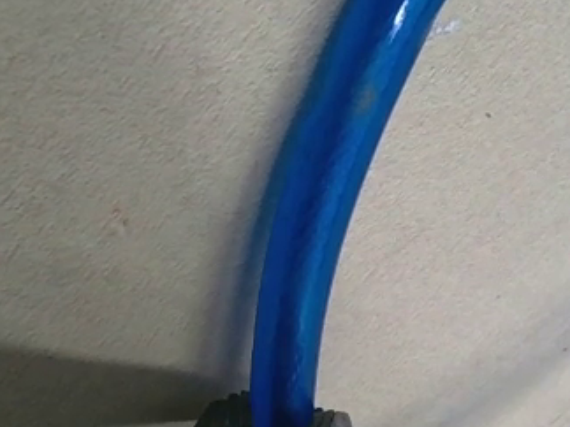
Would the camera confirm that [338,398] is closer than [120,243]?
No

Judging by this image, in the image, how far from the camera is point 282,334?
130mm

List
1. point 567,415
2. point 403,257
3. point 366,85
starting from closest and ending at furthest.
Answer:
point 366,85, point 403,257, point 567,415

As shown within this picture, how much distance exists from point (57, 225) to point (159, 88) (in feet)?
0.077

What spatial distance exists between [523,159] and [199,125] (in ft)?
0.264

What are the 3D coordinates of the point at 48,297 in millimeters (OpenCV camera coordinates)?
(-35, 13, 112)

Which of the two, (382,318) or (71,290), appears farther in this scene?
(382,318)

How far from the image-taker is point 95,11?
94mm

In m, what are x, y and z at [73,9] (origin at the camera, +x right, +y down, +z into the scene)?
(-0.024, -0.023, 0.092)

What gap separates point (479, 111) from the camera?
144 mm

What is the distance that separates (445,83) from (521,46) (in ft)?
0.059

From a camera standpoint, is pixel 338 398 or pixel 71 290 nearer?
pixel 71 290

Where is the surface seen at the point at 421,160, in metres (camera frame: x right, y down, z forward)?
(0.026, -0.010, 0.142)

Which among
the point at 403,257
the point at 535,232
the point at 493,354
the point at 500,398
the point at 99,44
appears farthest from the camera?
the point at 500,398

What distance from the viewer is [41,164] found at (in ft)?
0.329

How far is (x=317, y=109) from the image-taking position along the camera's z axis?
0.118 meters

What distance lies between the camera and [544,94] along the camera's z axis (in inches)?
5.99

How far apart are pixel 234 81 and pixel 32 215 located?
1.31 inches

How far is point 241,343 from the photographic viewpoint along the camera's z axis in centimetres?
14.3

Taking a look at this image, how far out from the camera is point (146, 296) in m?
0.123

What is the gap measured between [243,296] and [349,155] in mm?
33

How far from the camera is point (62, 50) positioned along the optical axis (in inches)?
3.70

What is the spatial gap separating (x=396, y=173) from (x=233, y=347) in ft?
0.146
